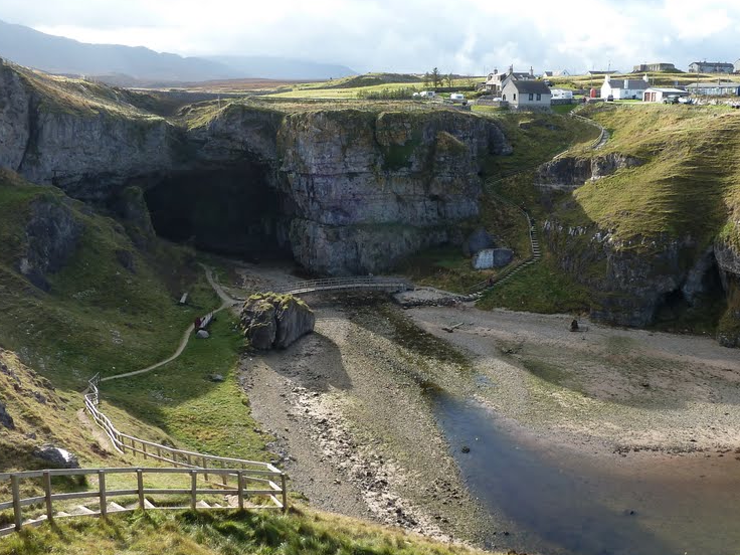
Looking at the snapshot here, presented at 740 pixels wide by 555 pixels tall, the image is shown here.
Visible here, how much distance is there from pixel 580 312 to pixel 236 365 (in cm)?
3178

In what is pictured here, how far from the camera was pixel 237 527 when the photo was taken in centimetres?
1896

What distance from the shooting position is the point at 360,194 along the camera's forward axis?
243 feet

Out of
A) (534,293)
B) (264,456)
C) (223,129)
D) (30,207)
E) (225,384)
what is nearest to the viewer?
(264,456)

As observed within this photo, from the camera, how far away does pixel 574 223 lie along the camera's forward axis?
213ft

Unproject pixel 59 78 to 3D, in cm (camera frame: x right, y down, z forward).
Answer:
(-3572, -2298, 7654)

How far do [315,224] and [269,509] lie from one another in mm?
56805

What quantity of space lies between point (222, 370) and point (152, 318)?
1008 centimetres

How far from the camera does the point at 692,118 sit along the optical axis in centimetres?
7422

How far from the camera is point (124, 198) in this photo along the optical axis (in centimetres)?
7044

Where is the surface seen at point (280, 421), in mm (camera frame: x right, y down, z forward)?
(-5629, 9158, 40204)

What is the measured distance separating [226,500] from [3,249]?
35.7 meters

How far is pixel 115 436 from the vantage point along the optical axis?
96.9 feet

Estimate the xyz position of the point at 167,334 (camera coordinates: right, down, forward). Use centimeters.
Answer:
(-1600, 455, 5139)

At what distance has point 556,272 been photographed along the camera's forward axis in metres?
63.3

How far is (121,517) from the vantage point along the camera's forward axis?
1737cm

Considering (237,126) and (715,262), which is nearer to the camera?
(715,262)

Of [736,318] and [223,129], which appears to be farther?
[223,129]

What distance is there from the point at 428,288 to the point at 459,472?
34149 mm

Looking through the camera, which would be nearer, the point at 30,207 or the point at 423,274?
the point at 30,207

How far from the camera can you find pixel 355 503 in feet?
104

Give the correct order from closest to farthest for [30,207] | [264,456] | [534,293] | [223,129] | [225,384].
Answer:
[264,456] < [225,384] < [30,207] < [534,293] < [223,129]

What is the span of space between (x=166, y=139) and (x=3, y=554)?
66.2 meters
